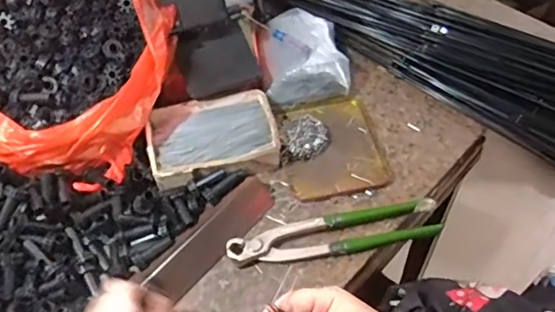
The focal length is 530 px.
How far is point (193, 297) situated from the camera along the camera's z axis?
1.577 ft

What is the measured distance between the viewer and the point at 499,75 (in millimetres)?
562

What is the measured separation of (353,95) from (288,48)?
94 mm

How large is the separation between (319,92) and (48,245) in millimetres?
314

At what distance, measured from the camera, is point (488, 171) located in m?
1.346

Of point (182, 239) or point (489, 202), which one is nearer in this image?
point (182, 239)

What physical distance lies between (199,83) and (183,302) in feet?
0.714

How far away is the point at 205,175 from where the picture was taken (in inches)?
20.67

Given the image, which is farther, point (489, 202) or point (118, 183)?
point (489, 202)

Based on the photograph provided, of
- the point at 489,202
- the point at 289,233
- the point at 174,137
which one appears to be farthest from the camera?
the point at 489,202

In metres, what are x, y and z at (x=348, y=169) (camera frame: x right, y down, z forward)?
(0.073, 0.014, 0.553)

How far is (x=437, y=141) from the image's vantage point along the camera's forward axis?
1.868 feet

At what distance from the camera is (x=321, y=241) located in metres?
0.506

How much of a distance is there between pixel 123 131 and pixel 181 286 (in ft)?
1.432

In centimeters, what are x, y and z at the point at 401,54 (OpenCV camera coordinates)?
(14.2, -11.6, 61.3)

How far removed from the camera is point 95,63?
1.770 feet

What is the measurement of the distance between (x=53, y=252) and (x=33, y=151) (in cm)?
9.4

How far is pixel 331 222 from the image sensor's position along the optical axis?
501 millimetres

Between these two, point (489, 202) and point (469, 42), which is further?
point (489, 202)

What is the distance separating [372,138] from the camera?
1.884ft

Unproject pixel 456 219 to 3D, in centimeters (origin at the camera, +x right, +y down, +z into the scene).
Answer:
(46.6, 16.6, 139.2)

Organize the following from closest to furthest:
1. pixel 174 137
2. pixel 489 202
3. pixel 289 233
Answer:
1. pixel 289 233
2. pixel 174 137
3. pixel 489 202

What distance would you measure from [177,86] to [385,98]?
234mm
